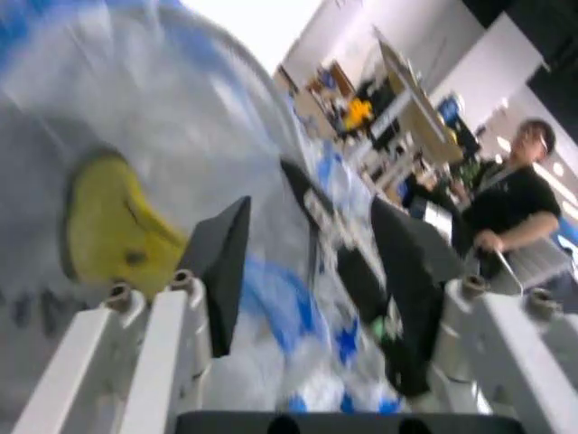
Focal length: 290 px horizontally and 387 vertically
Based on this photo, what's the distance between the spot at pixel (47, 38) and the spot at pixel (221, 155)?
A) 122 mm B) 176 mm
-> A
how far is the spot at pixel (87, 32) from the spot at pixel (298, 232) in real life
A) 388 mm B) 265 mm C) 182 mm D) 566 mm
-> C
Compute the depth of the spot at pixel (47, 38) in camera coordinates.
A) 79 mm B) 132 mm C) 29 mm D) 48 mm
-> B
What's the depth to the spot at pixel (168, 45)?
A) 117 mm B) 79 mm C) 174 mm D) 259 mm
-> C
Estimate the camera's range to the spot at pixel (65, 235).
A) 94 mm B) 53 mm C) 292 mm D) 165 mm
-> D
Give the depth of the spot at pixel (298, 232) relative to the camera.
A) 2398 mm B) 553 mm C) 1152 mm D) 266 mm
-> D
